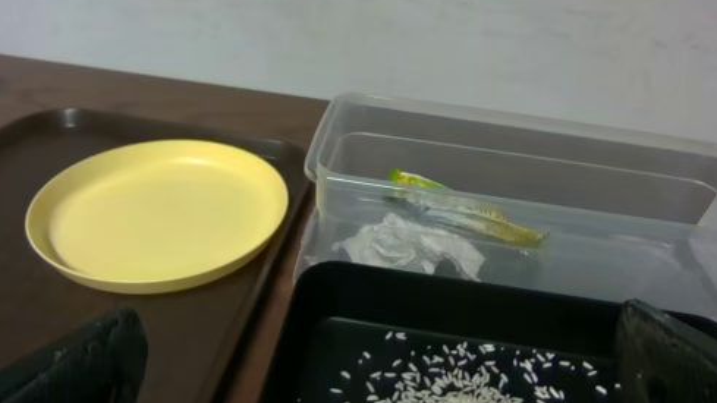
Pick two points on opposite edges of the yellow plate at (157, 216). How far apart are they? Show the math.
True size ≈ 18.1 cm
Edge pixels: (27, 216), (283, 216)
Apparent size = 283 − 27 = 256 px
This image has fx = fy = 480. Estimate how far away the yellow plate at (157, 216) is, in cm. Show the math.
Distance from the camera = focal length × true size ÷ apparent size = 480 × 18.1 ÷ 256 = 33.9 cm
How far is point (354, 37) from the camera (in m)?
0.569
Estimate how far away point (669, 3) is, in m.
0.512
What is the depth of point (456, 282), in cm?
28.9
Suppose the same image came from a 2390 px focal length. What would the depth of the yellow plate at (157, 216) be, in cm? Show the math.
Distance from the camera = focal length × true size ÷ apparent size = 2390 × 18.1 ÷ 256 = 169.0 cm
